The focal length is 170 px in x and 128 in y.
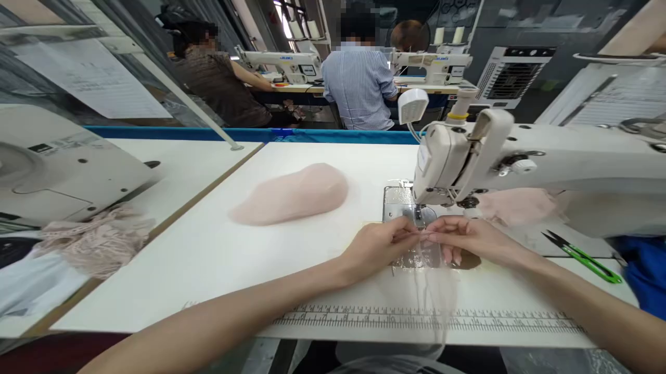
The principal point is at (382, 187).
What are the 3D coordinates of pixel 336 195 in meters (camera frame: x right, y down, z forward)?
(-0.086, 0.021, 0.311)

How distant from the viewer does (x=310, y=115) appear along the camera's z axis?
1475 millimetres

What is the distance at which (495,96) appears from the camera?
1.858 metres

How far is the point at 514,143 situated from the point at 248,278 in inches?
17.39

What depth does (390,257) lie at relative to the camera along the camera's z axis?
0.682 feet

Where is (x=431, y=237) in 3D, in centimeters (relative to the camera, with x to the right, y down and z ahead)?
(7.3, 9.7, 24.4)

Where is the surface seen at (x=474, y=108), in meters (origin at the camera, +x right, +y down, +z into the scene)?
(0.101, -0.114, 0.182)

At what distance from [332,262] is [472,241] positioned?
181 millimetres

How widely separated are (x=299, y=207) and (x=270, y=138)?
1.644 ft

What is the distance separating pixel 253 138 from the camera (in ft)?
1.967

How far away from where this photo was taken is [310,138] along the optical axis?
628mm

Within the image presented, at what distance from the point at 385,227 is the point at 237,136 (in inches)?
28.56

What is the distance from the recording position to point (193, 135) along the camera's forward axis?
43.3cm

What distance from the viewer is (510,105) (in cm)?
197.0

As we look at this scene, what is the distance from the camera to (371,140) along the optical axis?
24.85 inches

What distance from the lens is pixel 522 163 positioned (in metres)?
0.125
